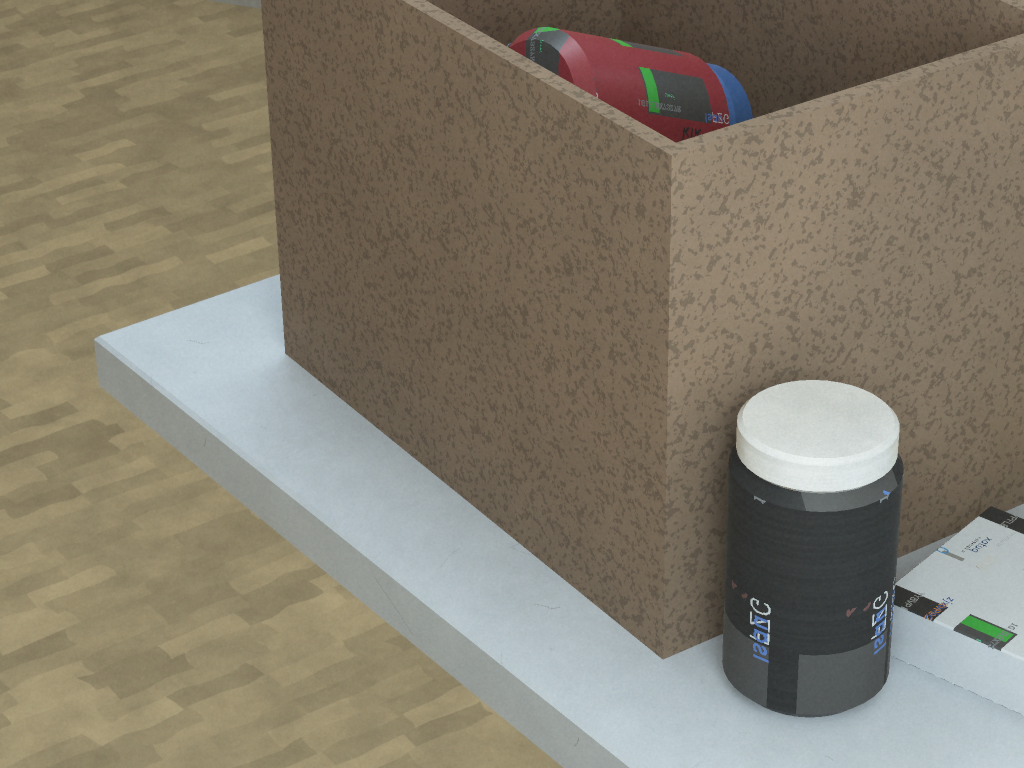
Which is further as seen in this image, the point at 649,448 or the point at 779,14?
the point at 779,14

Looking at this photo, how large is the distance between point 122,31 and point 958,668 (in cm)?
312.2

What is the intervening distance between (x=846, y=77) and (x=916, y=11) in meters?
0.060

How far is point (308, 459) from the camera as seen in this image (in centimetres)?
115.7

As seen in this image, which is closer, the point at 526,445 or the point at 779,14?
the point at 526,445

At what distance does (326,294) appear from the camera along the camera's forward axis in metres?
1.182

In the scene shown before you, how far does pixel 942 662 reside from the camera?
100.6 cm

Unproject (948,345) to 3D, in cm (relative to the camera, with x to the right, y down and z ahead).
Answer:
(17.6, -1.6, 104.3)

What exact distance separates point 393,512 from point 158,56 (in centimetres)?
284.7

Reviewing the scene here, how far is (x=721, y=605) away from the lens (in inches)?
40.57

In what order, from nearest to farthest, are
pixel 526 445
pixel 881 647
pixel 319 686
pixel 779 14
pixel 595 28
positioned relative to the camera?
1. pixel 881 647
2. pixel 526 445
3. pixel 779 14
4. pixel 595 28
5. pixel 319 686

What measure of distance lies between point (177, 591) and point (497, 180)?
67.27 inches

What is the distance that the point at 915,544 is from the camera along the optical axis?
3.561ft

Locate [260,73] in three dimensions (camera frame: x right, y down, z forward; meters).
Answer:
(-0.370, -0.457, 3.812)

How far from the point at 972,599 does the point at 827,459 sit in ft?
0.393

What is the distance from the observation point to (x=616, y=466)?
1.009 meters

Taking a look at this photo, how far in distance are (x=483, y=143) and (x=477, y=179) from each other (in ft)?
0.060

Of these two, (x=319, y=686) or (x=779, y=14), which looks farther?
(x=319, y=686)

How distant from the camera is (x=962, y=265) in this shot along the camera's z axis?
1.027 m

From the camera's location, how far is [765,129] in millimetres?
933

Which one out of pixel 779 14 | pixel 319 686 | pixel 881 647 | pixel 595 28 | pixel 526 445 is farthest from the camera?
pixel 319 686

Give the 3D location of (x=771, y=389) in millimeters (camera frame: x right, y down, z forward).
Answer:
(97, 2, 972)

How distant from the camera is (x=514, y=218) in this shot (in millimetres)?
1018
